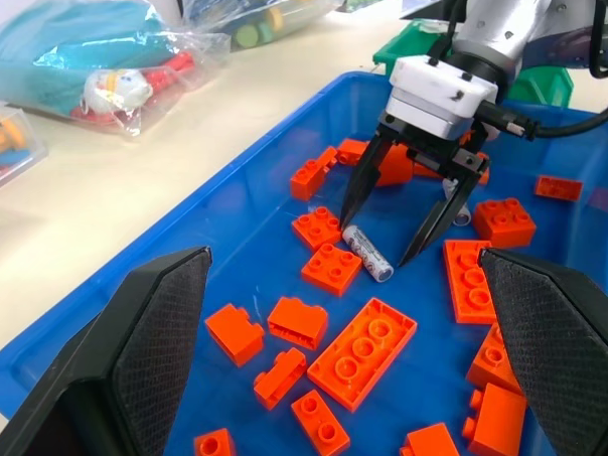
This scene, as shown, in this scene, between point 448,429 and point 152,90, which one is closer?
point 448,429

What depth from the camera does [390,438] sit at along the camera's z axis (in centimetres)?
18.5

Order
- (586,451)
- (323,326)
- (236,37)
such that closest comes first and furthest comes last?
(586,451) < (323,326) < (236,37)

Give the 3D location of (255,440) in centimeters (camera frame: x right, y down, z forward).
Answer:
(-2.4, 10.4, 19.1)

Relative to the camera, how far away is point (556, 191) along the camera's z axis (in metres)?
0.290

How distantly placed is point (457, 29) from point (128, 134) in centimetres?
35.6

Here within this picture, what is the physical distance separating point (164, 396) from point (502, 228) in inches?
9.52

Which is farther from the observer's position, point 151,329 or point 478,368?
point 478,368

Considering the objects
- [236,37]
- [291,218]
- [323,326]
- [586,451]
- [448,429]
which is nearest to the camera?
[586,451]

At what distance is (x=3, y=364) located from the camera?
170 millimetres

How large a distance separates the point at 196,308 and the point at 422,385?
15.3 centimetres

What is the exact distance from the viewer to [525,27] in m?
0.219

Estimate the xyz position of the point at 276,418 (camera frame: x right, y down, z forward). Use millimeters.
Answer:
(-14, 96, 198)

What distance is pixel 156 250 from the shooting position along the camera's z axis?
22.4 centimetres

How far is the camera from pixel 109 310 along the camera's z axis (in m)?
0.068

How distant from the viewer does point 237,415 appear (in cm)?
20.1

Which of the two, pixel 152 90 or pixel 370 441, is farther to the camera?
pixel 152 90

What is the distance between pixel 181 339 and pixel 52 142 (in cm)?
47.9

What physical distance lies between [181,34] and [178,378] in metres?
0.542

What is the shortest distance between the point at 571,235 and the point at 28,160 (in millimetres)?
500

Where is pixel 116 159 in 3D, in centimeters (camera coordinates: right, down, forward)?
(-20.0, -7.3, 42.0)

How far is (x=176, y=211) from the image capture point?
0.776 ft

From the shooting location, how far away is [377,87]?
35.6cm
